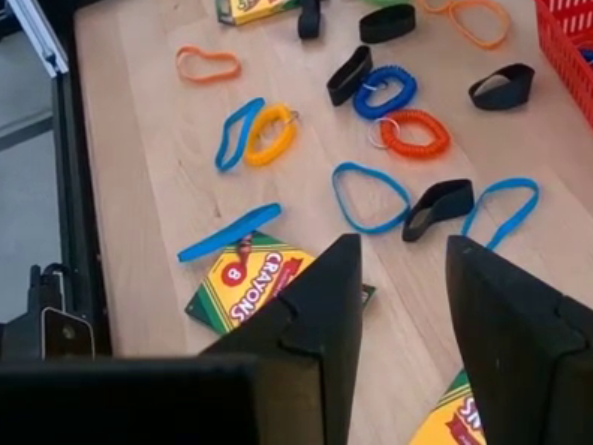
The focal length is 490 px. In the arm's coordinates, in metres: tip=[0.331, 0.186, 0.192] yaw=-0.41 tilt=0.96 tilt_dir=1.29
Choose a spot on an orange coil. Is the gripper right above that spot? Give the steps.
Orange coil: at (399, 117)
Where the gripper would land: (448, 400)
Error right in the picture: about -0.021 m
Error up in the picture: about 0.212 m
Picture right, in the arm's axes = (cos(yaw), sin(yaw)) = (cos(-0.41), sin(-0.41)) = (0.917, -0.399)
Picture up, in the arm's axes = (-sin(yaw), cos(yaw)) = (0.399, 0.917)
Move = error right * picture right + error up * picture up = -0.021 * (0.917, -0.399) + 0.212 * (0.399, 0.917) = (0.065, 0.203) m
Goal = tip + move = (0.331, 0.186) + (0.065, 0.203) = (0.396, 0.389) m
Distance to move = sqrt(0.065^2 + 0.203^2) = 0.213 m
Lined up (within 0.02 m)? 0.213 >= 0.02, so no
